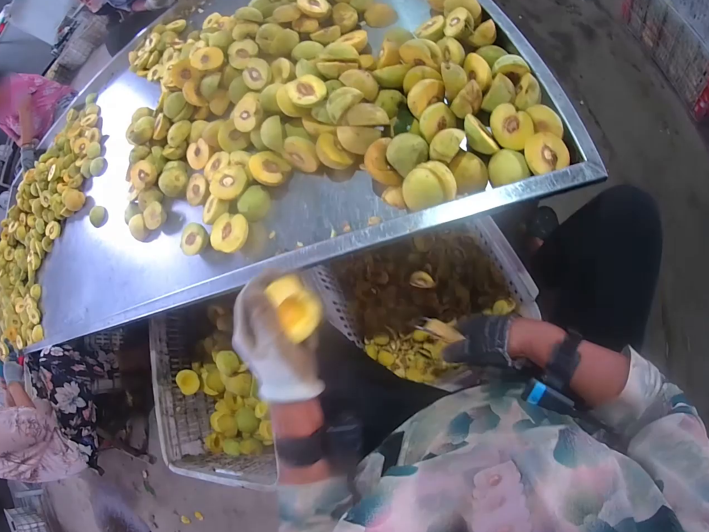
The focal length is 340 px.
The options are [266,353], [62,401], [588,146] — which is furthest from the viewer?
[62,401]

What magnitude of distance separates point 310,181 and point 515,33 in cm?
41.6

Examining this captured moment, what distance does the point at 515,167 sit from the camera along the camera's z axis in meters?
0.395

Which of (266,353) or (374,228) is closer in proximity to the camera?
(266,353)

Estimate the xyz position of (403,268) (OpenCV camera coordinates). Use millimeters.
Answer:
(102, 6, 707)

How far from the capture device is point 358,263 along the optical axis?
0.772 metres

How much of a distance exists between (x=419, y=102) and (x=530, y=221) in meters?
0.466

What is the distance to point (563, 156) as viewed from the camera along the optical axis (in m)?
0.373

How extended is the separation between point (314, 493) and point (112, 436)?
111.8 centimetres

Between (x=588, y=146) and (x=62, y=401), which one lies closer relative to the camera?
(x=588, y=146)

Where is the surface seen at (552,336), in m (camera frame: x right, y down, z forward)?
(0.226, 0.075, 0.333)

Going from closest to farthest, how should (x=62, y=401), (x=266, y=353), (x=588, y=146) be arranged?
(x=266, y=353), (x=588, y=146), (x=62, y=401)

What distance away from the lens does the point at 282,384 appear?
0.313m

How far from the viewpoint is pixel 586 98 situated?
0.703 m

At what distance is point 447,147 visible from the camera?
404mm

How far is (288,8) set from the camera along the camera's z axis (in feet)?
1.635

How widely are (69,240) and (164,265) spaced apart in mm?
533

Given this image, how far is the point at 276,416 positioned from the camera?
0.327 meters

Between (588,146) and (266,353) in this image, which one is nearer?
(266,353)

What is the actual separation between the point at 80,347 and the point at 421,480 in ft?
3.151

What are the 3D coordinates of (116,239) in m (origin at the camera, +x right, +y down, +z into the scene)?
(-0.577, -0.072, 0.684)

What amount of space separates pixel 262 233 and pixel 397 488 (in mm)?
436

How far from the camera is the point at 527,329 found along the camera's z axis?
1.155 ft
